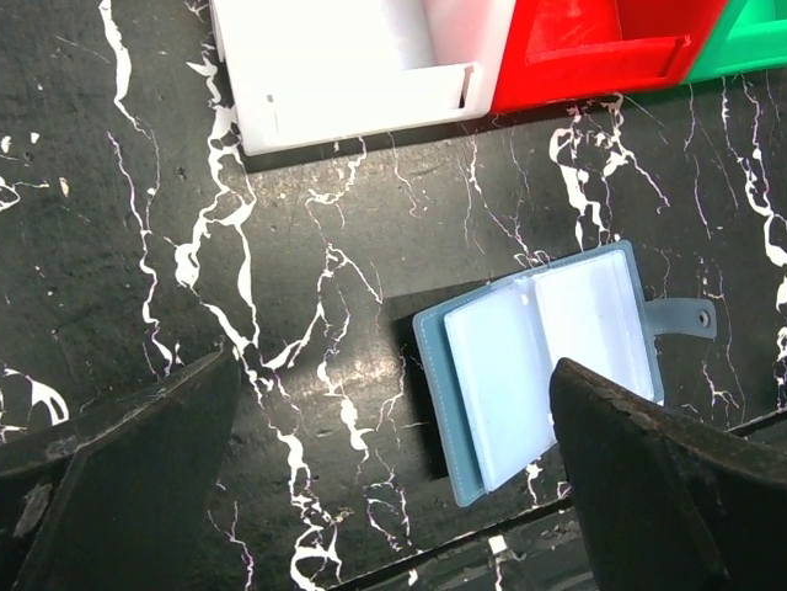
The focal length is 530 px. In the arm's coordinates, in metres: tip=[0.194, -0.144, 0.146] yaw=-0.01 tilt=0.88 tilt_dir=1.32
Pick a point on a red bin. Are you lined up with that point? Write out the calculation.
Red bin: at (590, 48)
Where the gripper would land if it went straight down: (321, 327)
Gap right in the image ≈ 0.123 m
Gap up in the image ≈ 0.137 m
Image right, in the arm's axes = (cos(yaw), sin(yaw)) = (cos(-0.01), sin(-0.01)) = (1.000, -0.010)
Image up, in the arm's axes = (-sin(yaw), cos(yaw)) = (0.010, 1.000)
Move = gap right · image right + gap up · image up = 0.123 · (1.000, -0.010) + 0.137 · (0.010, 1.000) = (0.124, 0.136) m
Target = tip + move = (0.194, -0.144) + (0.124, 0.136) = (0.318, -0.008) m
Distance to move = √(0.124² + 0.136²) = 0.184 m
Lined up (within 0.02 m)? 0.184 ≥ 0.02, so no
